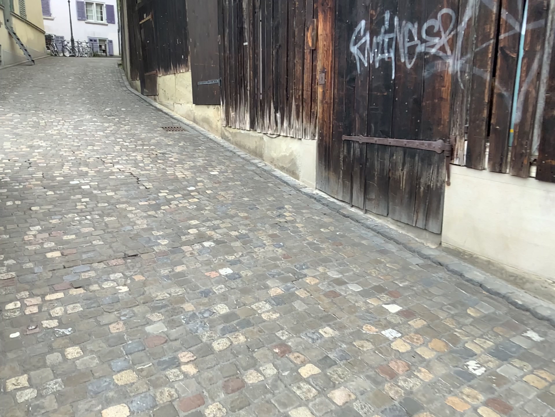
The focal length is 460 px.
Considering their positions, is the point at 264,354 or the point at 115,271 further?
the point at 115,271

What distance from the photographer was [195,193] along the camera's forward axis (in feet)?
15.9

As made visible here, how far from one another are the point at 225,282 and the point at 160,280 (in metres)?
0.42

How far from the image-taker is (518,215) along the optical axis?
2.88 metres

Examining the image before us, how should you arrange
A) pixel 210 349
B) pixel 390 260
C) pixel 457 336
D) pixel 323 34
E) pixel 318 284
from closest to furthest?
pixel 210 349, pixel 457 336, pixel 318 284, pixel 390 260, pixel 323 34

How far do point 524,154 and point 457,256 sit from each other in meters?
0.91

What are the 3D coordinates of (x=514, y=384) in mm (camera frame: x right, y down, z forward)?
(1111, 809, 2131)

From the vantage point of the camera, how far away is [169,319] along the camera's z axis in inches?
101

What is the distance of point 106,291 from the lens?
9.30ft

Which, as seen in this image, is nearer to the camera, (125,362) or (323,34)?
(125,362)

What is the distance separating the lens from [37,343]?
7.53ft

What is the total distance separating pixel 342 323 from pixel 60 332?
1.50 m

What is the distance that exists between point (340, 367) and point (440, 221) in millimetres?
1722

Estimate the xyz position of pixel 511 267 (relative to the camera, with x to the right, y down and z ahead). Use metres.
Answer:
(1.54, 0.38, 2.99)

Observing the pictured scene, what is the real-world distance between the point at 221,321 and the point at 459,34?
7.99 ft

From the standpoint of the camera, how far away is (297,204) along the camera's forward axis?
469 centimetres

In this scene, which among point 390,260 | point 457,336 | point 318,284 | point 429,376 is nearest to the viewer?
point 429,376

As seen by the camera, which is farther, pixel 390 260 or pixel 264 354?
pixel 390 260

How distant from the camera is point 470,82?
3.08 metres

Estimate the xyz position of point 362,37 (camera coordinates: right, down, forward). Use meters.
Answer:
(0.79, -1.51, 4.07)

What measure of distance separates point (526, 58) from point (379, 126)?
142 cm

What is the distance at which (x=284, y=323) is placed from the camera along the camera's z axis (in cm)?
256

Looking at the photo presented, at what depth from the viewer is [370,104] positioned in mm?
4066
